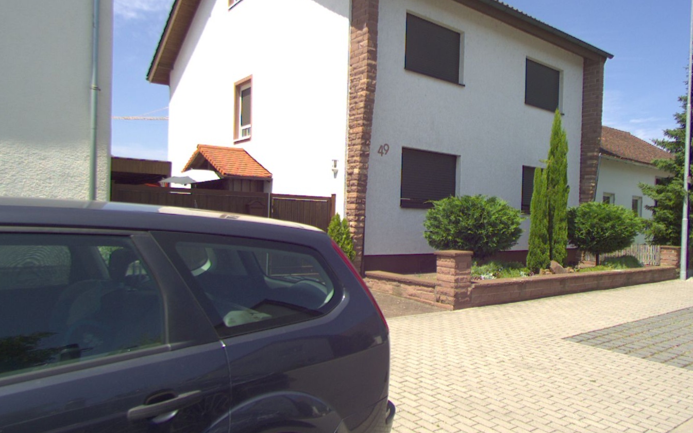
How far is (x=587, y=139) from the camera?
51.6 feet

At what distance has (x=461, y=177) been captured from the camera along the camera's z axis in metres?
12.5

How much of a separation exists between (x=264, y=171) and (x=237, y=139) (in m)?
2.06

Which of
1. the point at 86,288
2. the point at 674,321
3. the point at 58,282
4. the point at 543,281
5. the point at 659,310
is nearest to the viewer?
the point at 86,288

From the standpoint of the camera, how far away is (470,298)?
8218 millimetres

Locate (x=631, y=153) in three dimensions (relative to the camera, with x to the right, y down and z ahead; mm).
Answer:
(10240, -2174, 17839)

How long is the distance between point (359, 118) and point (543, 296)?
487 cm

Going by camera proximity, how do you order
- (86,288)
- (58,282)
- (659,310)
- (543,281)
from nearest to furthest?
(86,288) → (58,282) → (659,310) → (543,281)

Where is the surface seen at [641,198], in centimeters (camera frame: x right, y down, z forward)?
(1110, -63, 1865)

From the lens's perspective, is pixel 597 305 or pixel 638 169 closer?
pixel 597 305

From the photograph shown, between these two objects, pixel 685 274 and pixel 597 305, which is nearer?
pixel 597 305

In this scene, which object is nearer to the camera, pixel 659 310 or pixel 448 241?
pixel 659 310

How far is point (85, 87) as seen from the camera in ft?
25.7

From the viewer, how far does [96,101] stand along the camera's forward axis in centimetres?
772

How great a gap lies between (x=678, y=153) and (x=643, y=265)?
350 cm

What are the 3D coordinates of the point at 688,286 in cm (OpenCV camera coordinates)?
(804, 158, 1157)

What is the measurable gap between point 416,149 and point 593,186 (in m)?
7.27

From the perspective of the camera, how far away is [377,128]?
1094 centimetres

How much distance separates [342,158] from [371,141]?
78 centimetres

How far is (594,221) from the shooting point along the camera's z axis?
12.4 meters

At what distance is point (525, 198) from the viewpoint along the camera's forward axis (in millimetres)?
14352

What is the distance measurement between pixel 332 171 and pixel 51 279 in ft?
27.2

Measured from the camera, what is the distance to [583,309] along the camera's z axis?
27.3 feet
